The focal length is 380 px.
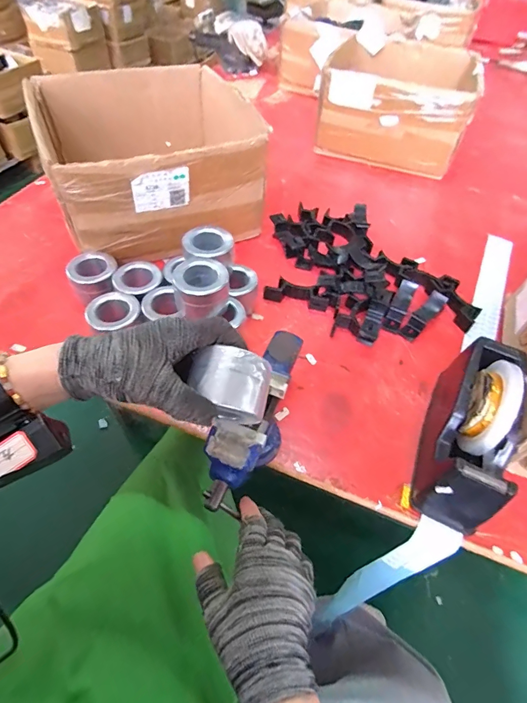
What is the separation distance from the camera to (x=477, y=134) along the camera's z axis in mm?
1029

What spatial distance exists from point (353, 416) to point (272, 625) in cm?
25.8

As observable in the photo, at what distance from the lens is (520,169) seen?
929 mm

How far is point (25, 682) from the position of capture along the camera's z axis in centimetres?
39.9

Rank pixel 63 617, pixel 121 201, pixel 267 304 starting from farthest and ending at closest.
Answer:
pixel 267 304
pixel 121 201
pixel 63 617

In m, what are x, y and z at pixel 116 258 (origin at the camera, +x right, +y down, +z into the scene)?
(-0.235, -0.149, 0.607)

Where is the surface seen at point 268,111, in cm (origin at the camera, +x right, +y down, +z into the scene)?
(1.4, -69.1, 109.4)

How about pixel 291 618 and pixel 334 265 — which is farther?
pixel 334 265

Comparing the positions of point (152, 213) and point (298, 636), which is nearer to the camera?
point (298, 636)

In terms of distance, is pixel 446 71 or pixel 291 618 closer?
pixel 291 618

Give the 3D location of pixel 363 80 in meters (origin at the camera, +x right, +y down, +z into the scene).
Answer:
(0.204, -0.552, 0.773)

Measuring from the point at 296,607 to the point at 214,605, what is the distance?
0.066 metres

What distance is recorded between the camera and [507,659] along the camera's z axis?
1.141 m

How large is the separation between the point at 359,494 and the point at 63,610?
0.378 meters

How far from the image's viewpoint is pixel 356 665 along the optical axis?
0.619 m

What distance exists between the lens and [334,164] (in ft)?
2.951

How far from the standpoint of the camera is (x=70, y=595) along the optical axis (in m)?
0.467

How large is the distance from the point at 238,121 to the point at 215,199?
1.023 feet

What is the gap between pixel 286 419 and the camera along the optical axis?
1.557 ft

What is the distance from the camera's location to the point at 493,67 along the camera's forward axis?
142.5cm

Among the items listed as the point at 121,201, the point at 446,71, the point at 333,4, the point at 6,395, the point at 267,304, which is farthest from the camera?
the point at 333,4

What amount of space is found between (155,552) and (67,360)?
33.5cm

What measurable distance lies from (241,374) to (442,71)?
3.482ft
